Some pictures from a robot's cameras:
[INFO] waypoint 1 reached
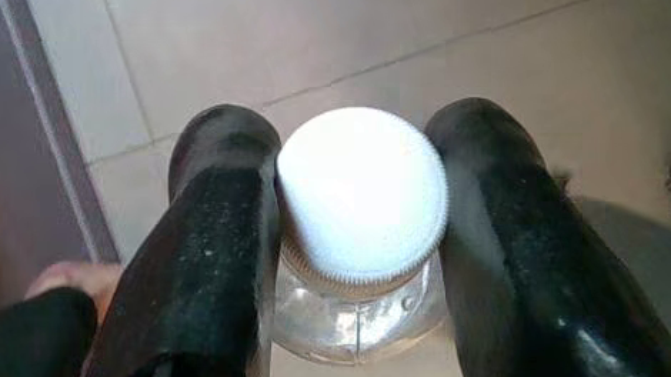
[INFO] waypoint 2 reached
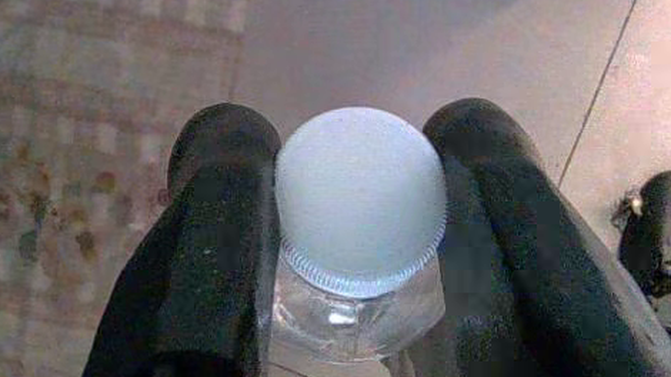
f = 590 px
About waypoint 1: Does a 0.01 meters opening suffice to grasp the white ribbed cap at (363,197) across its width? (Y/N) N.
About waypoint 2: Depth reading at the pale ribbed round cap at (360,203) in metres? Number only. 0.083
